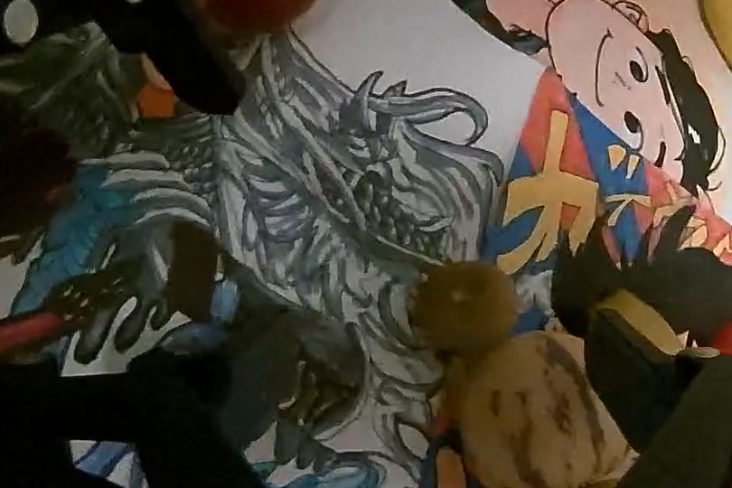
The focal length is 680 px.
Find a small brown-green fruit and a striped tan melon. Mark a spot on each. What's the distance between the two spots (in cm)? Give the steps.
Small brown-green fruit: at (465, 306), depth ≈ 17.9 cm
Striped tan melon: at (539, 428), depth ≈ 15.8 cm
Offset across the image ≈ 3.3 cm
Depth offset = 17.9 - 15.8 = 2.1 cm
Distance = sqrt(offset across the image^2 + depth offset^2) = sqrt(3.3^2 + 2.1^2) = 3.9 cm
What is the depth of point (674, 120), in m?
0.302
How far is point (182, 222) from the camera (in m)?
0.157
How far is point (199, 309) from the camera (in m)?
0.152
